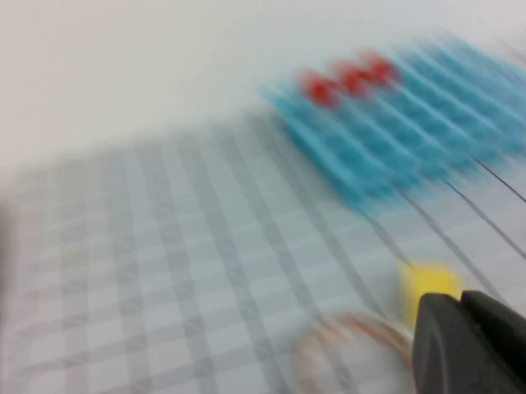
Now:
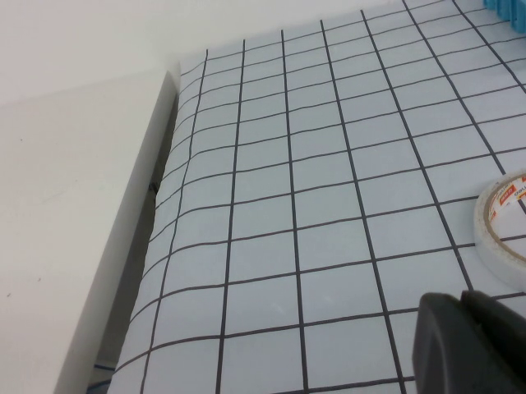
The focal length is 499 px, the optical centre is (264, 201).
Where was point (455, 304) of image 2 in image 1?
on the gripper
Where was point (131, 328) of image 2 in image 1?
out of view
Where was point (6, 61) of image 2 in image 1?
out of view
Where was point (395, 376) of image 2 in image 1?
out of view
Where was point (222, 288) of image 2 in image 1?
out of view
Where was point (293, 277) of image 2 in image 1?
out of view
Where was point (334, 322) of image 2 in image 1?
out of view
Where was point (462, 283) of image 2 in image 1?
out of view
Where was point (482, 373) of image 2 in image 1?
on the gripper
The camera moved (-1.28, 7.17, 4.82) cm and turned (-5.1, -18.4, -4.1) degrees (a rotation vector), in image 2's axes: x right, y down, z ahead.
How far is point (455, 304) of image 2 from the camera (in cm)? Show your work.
Match in image 1: it moves with the camera, so can't triangulate
Estimated depth ≈ 10.4 cm
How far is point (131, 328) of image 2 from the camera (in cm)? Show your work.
Match in image 1: out of view, so can't triangulate
Estimated depth ≈ 31.6 cm
